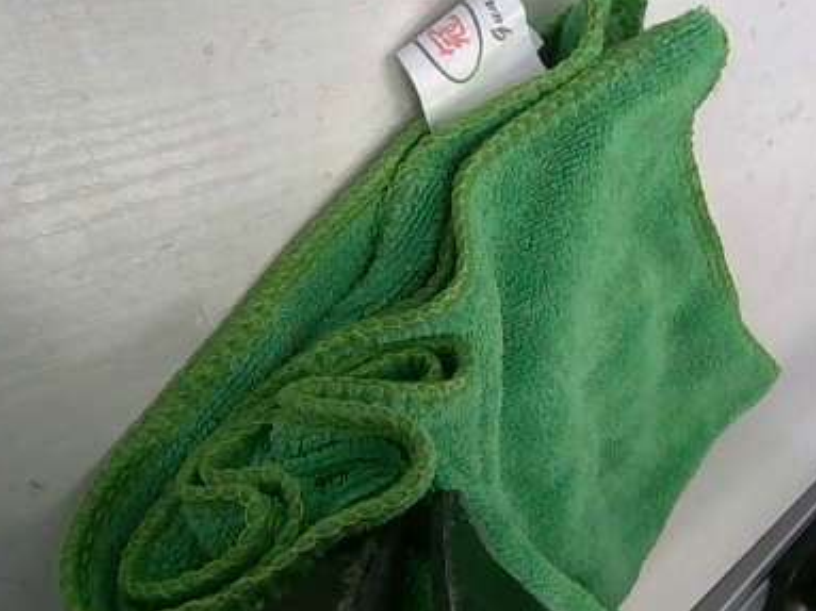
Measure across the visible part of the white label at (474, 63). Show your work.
Real span ≈ 1.6 cm
Edge pixels: (448, 13), (492, 96)
Apparent span = √((492 − 448)² + (96 − 13)²) = 94 px
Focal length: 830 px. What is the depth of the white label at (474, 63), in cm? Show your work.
Depth = focal length × real span / apparent span = 830 × 1.6 / 94 = 14.1 cm
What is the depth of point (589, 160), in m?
0.160
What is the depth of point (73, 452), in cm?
12.6
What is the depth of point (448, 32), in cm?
14.5
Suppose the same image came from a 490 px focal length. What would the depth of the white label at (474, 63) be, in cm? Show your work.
Depth = focal length × real span / apparent span = 490 × 1.6 / 94 = 8.3 cm
